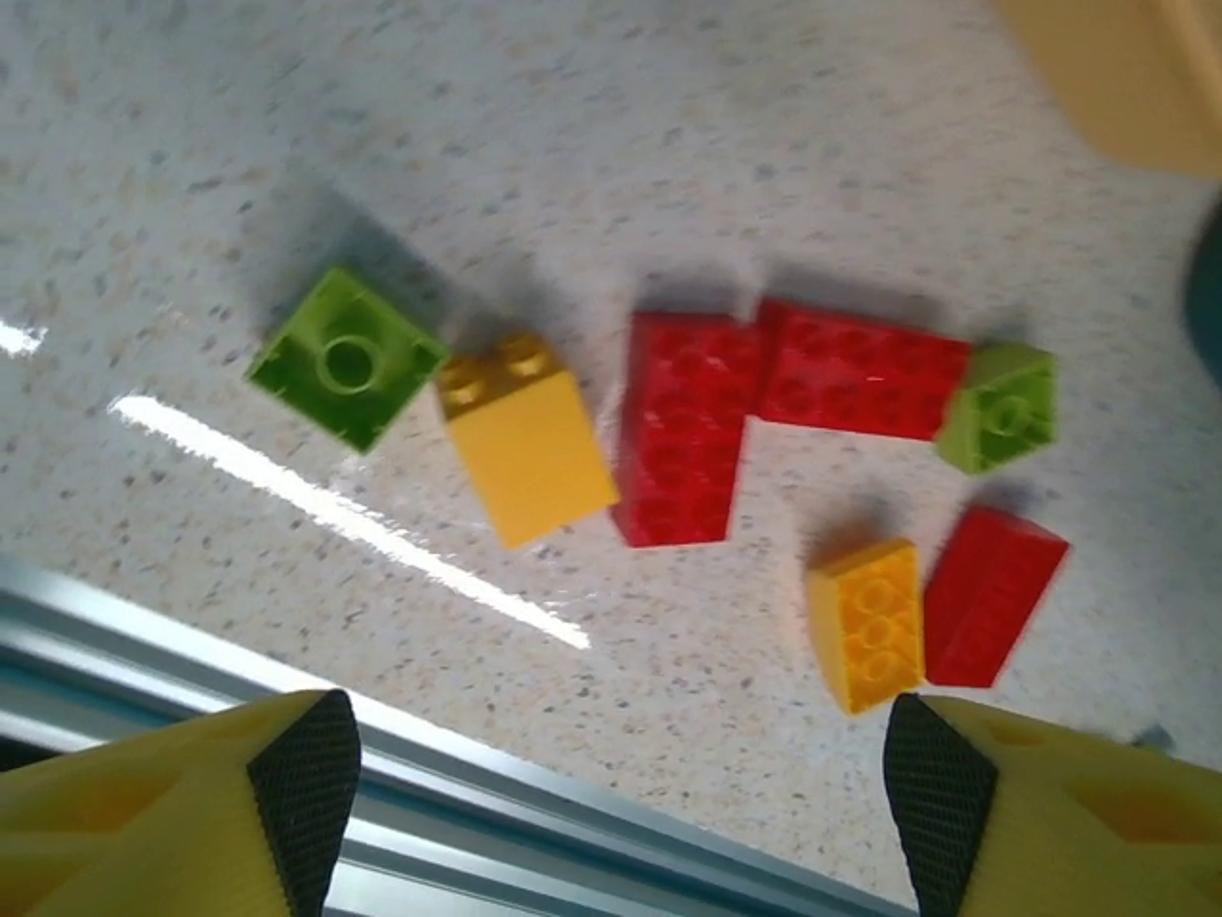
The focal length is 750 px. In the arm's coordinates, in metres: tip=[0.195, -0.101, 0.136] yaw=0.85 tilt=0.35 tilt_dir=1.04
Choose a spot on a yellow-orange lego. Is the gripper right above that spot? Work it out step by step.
Yellow-orange lego: pixel (520, 425)
Going straight down, the gripper lands at: (488, 457)
Offset right in the picture: about 0.008 m
Offset up in the picture: about 0.007 m
Picture right, in the arm's axes = (cos(yaw), sin(yaw)) = (cos(0.85), sin(0.85)) = (0.660, 0.751)
Picture up, in the arm's axes = (-sin(yaw), cos(yaw)) = (-0.751, 0.660)
Move = offset right * picture right + offset up * picture up = 0.008 * (0.660, 0.751) + 0.007 * (-0.751, 0.660) = (0.000, 0.011) m
Target = tip + move = (0.195, -0.101) + (0.000, 0.011) = (0.195, -0.090) m
Distance to move = sqrt(0.000^2 + 0.011^2) = 0.011 m
Lined up (within 0.02 m)? 0.011 < 0.02, so yes
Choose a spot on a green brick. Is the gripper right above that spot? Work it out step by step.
Green brick: pixel (350, 362)
Going straight down, the gripper lands at: (488, 457)
Offset right in the picture: about -0.027 m
Offset up in the picture: about 0.023 m
Picture right, in the arm's axes = (cos(yaw), sin(yaw)) = (cos(0.85), sin(0.85)) = (0.660, 0.751)
Picture up, in the arm's axes = (-sin(yaw), cos(yaw)) = (-0.751, 0.660)
Move = offset right * picture right + offset up * picture up = -0.027 * (0.660, 0.751) + 0.023 * (-0.751, 0.660) = (-0.035, -0.005) m
Target = tip + move = (0.195, -0.101) + (-0.035, -0.005) = (0.160, -0.106) m
Distance to move = sqrt((-0.035)^2 + (-0.005)^2) = 0.035 m
Lined up (within 0.02 m)? 0.035 >= 0.02, so no
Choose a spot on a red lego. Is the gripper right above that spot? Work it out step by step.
Red lego: pixel (999, 562)
Going straight down, the gripper lands at: (488, 457)
Offset right in the picture: about 0.173 m
Offset up in the picture: about -0.066 m
Picture right, in the arm's axes = (cos(yaw), sin(yaw)) = (cos(0.85), sin(0.85)) = (0.660, 0.751)
Picture up, in the arm's axes = (-sin(yaw), cos(yaw)) = (-0.751, 0.660)
Move = offset right * picture right + offset up * picture up = 0.173 * (0.660, 0.751) + (-0.066) * (-0.751, 0.660) = (0.164, 0.086) m
Target = tip + move = (0.195, -0.101) + (0.164, 0.086) = (0.359, -0.015) m
Distance to move = sqrt(0.164^2 + 0.086^2) = 0.185 m
Lined up (within 0.02 m)? 0.185 >= 0.02, so no
